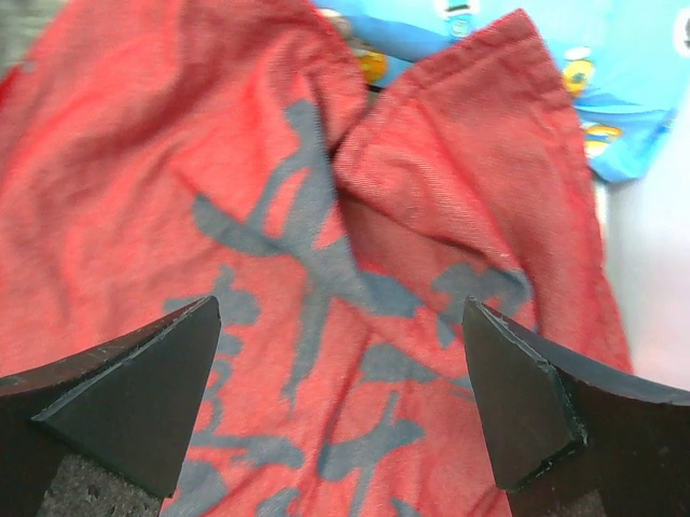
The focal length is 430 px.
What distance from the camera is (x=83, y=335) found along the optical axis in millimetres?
329

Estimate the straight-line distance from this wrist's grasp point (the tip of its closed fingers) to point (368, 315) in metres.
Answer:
0.153

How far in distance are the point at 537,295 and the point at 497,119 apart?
0.486 ft

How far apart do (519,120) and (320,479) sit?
1.087 feet

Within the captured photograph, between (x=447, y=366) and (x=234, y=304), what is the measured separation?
175 mm

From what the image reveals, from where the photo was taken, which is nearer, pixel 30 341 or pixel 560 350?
pixel 560 350

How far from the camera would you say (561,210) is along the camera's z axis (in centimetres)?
34.7

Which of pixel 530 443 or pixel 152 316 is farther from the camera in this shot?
pixel 152 316

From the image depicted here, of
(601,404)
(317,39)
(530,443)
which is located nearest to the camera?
(601,404)

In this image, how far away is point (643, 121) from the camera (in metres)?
0.369

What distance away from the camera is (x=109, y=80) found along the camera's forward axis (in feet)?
1.069

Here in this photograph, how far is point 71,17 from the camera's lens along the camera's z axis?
12.92 inches

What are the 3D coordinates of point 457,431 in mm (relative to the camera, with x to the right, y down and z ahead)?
(87, 146, 353)

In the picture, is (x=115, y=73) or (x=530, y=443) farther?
(x=115, y=73)

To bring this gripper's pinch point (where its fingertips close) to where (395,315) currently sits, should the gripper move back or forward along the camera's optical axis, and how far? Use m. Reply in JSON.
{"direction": "forward", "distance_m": 0.158}

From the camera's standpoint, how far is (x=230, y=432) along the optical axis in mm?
335

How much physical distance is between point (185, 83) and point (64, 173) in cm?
12.0

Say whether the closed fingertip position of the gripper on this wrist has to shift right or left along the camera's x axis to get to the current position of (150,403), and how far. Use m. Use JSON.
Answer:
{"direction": "left", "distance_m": 0.043}

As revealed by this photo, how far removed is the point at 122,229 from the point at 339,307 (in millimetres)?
185

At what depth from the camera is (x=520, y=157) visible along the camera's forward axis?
1.146ft

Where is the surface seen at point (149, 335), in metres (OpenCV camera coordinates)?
(-0.052, 0.020, 0.106)

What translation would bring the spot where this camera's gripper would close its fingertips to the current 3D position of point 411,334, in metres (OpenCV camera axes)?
(0.048, 0.039, 0.162)

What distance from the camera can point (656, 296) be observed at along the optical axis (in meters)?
0.368

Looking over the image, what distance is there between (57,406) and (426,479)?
0.336 meters

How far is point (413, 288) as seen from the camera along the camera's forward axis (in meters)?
0.355

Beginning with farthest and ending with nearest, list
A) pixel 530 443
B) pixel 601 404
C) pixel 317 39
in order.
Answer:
pixel 317 39
pixel 530 443
pixel 601 404

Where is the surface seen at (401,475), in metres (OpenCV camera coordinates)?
(0.039, 0.178, 0.342)
